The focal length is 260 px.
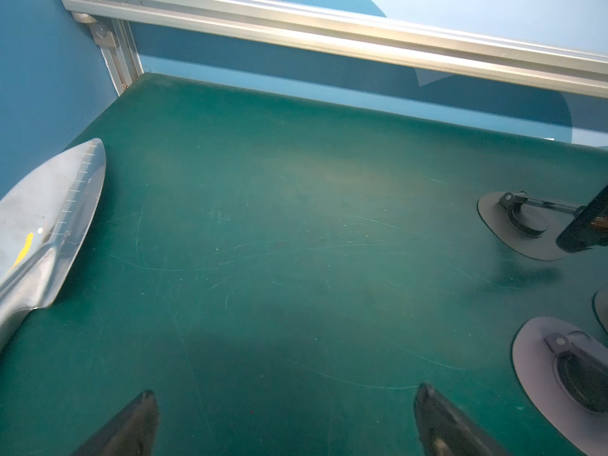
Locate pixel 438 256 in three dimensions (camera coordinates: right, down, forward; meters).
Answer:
(0.114, 0.024, 0.226)

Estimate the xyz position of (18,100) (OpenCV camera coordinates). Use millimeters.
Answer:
(-276, -115, 237)

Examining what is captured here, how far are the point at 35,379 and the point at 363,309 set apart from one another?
0.201 meters

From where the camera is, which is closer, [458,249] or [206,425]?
[206,425]

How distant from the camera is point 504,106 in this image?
37.0cm

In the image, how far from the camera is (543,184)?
0.319m

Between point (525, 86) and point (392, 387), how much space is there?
1.275 ft

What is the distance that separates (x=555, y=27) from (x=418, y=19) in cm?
14.2

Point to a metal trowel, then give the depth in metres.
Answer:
(23, 220), 0.160 metres

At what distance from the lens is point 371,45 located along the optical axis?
11.64 inches

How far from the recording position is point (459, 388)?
6.27 inches

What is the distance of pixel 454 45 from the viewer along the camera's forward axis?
0.291 meters

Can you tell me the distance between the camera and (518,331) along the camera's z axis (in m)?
0.192

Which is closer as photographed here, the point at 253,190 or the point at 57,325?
the point at 57,325

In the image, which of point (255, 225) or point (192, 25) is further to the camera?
point (192, 25)

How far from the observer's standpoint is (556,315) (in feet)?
0.679

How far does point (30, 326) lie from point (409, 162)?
35.5 centimetres

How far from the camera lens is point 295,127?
1.049 ft
